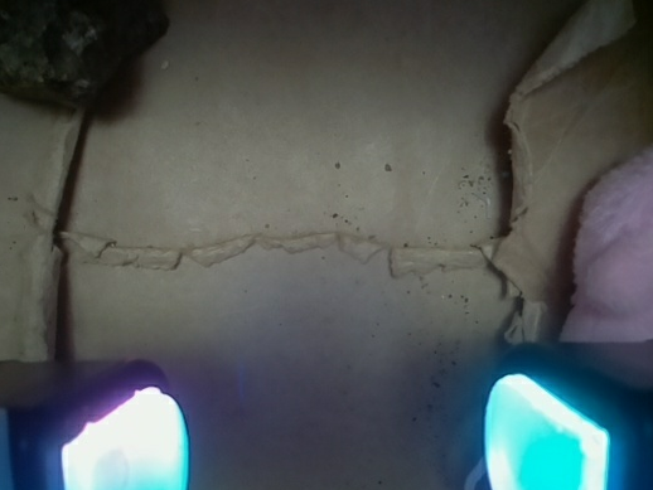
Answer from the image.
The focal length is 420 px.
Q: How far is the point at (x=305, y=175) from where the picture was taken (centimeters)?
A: 9.5 cm.
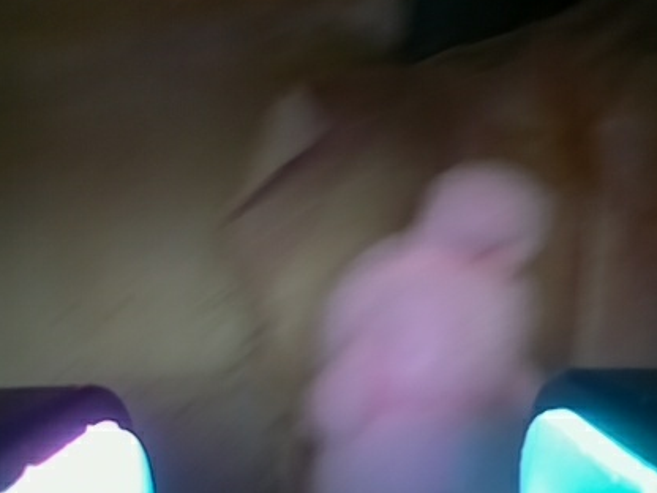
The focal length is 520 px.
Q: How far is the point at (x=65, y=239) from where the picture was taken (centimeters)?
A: 11.3 cm.
